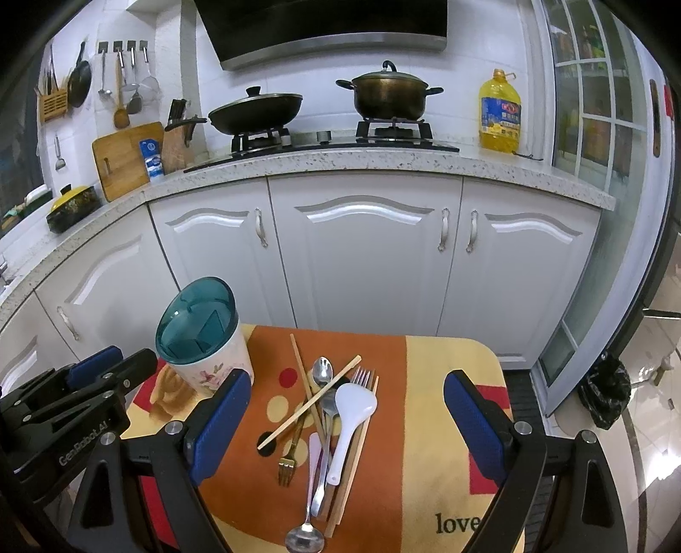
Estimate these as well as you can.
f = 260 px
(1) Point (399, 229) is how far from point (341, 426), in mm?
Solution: It comes to 450 millimetres.
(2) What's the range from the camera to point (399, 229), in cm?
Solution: It's about 58.6 centimetres away.
